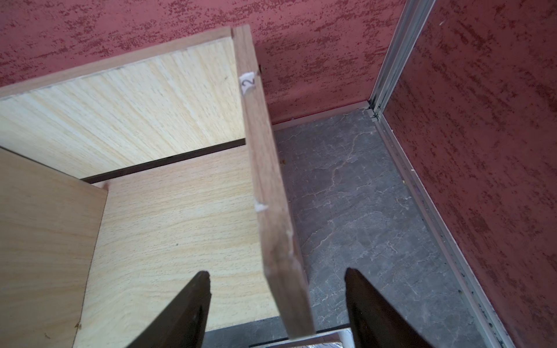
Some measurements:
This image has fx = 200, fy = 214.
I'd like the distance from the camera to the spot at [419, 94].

41.8 cm

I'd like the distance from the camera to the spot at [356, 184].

44.3 cm

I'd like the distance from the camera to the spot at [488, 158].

31.1 cm

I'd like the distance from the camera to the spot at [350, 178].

45.1 cm

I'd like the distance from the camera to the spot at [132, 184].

21.4 cm

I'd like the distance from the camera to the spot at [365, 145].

48.1 cm

